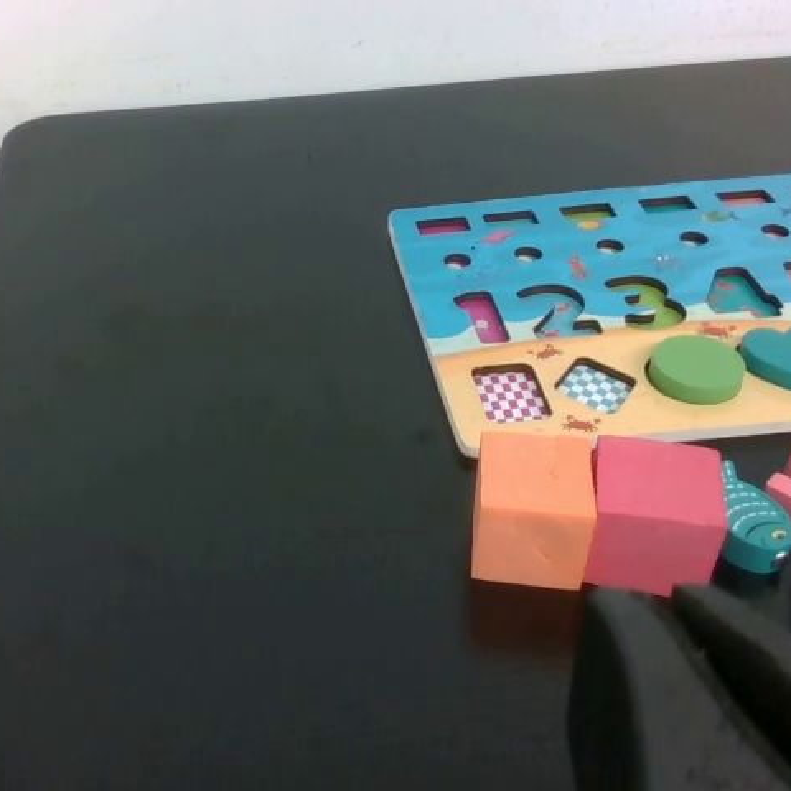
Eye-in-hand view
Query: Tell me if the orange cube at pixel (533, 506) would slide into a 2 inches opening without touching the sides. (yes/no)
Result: Yes
